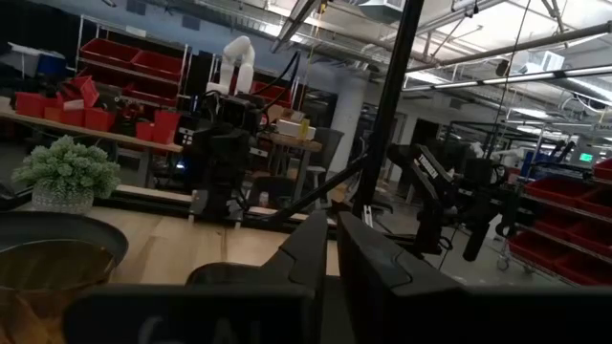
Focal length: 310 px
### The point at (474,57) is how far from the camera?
4.45 m

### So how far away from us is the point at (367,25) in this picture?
4.53 m

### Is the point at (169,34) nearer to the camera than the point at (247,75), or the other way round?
The point at (247,75)

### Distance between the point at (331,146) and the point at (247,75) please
0.91 m

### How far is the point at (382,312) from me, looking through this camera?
0.07 m

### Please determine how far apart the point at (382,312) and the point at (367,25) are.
5.06 m

